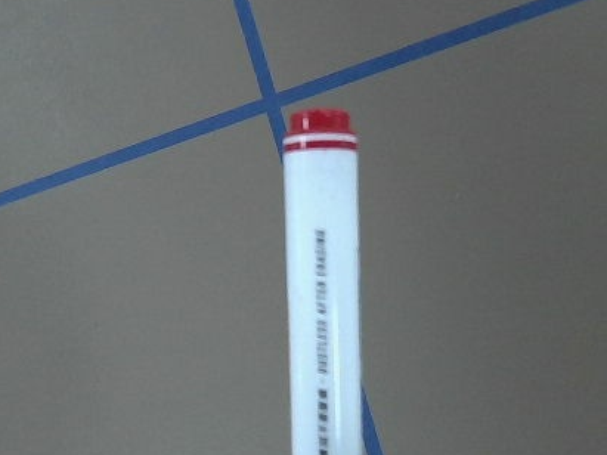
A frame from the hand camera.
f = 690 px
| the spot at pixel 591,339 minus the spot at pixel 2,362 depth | -85 mm |
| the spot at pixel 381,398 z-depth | 454 mm |
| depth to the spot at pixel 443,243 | 445 mm |
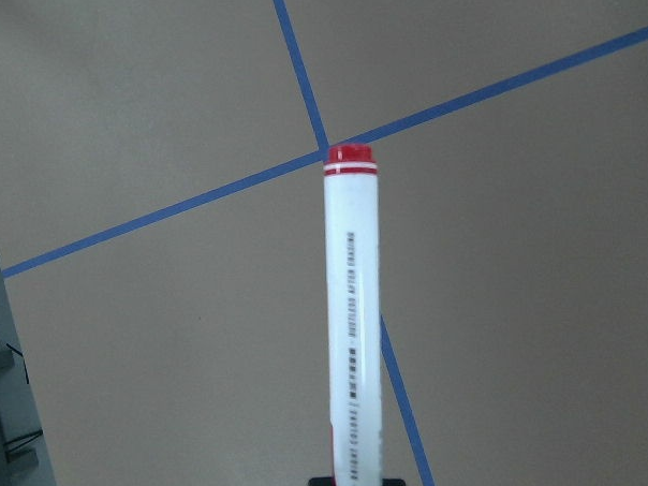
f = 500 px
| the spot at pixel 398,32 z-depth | 447 mm |
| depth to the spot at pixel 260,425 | 486 mm |
